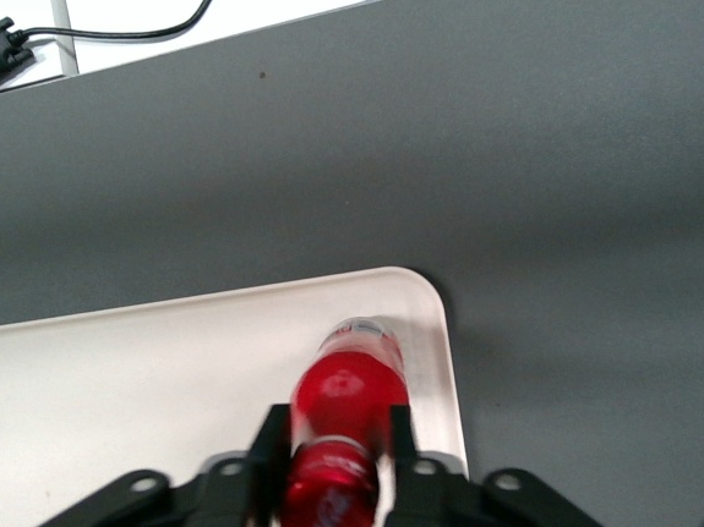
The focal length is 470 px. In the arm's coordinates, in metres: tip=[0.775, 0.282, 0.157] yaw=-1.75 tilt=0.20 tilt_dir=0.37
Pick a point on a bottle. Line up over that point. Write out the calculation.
Bottle: at (349, 398)
Spot straight below the gripper: (332, 431)
Offset right in the picture ~ 0.006 m
Offset up in the picture ~ 0.012 m
Picture right, in the arm's axes = (cos(yaw), sin(yaw)) = (cos(-1.75), sin(-1.75)) = (-0.178, -0.984)
Picture up, in the arm's axes = (-sin(yaw), cos(yaw)) = (0.984, -0.178)
Move = offset right * picture right + offset up * picture up = 0.006 * (-0.178, -0.984) + 0.012 * (0.984, -0.178) = (0.011, -0.008) m
Goal = tip + move = (0.775, 0.282) + (0.011, -0.008) = (0.786, 0.274) m
Length of the move = sqrt(0.011**2 + (-0.008)**2) = 0.014 m
Lined up to begin with (within 0.02 m)? 0.014 < 0.02, so yes
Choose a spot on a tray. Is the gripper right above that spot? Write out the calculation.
Tray: at (124, 380)
Spot straight below the gripper: (332, 431)
Offset right in the picture ~ -0.179 m
Offset up in the picture ~ -0.015 m (as if seen from straight overhead; perspective puts the point's pixel above the landing spot)
Picture right, in the arm's axes = (cos(yaw), sin(yaw)) = (cos(-1.75), sin(-1.75)) = (-0.178, -0.984)
Picture up, in the arm's axes = (-sin(yaw), cos(yaw)) = (0.984, -0.178)
Move = offset right * picture right + offset up * picture up = -0.179 * (-0.178, -0.984) + (-0.015) * (0.984, -0.178) = (0.017, 0.179) m
Goal = tip + move = (0.775, 0.282) + (0.017, 0.179) = (0.792, 0.461) m
Length of the move = sqrt(0.017**2 + 0.179**2) = 0.180 m
Lined up (within 0.02 m)? 0.180 >= 0.02, so no
